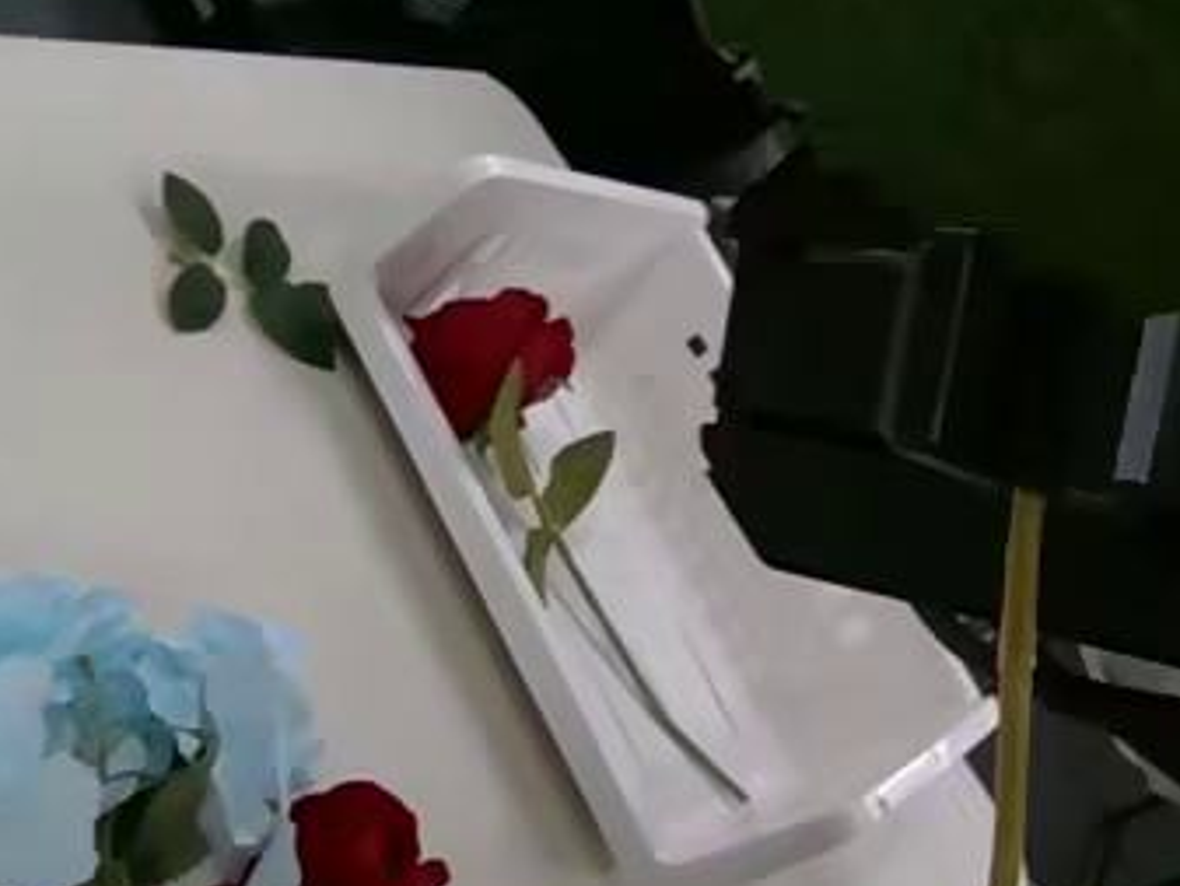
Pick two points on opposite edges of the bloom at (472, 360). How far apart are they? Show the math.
Real size ≈ 7.2 cm
Opposite edges: (428, 385), (551, 317)
Apparent size = √((551 - 428)² + (385 - 317)²) = 141 px
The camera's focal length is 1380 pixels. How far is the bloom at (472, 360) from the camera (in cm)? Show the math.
Distance = focal length · real size / apparent size = 1380 · 7.2 / 141 = 70.5 cm
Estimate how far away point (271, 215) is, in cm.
74.8
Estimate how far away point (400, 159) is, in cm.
89.2
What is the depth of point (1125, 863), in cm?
316.4
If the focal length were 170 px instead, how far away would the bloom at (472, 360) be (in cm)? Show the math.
Distance = focal length · real size / apparent size = 170 · 7.2 / 141 = 8.7 cm
